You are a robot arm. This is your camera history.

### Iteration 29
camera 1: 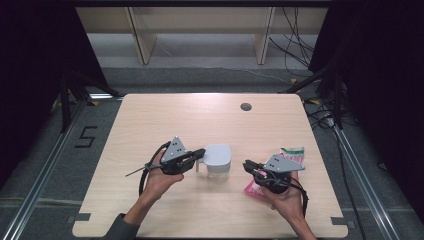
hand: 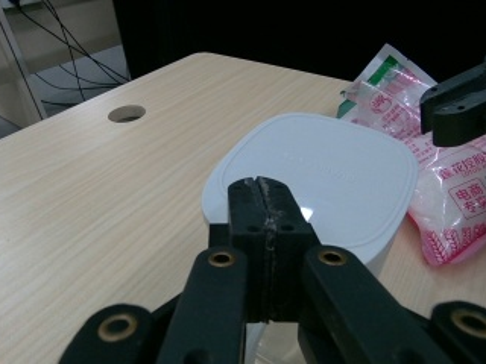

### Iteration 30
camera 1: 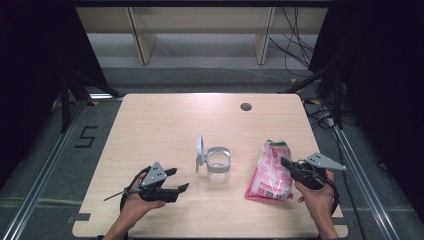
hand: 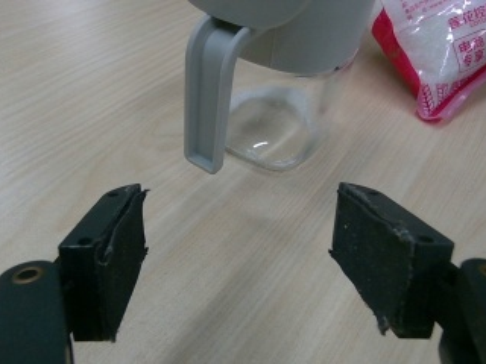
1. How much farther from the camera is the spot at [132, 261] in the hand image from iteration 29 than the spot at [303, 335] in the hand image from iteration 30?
10.1cm
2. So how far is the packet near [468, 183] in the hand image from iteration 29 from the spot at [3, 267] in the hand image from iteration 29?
~35.1cm
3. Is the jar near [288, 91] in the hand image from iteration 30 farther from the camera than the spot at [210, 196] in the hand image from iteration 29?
Yes
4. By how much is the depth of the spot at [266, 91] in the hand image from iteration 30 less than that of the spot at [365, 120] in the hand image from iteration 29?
4.1cm
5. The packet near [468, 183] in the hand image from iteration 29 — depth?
~24.5cm
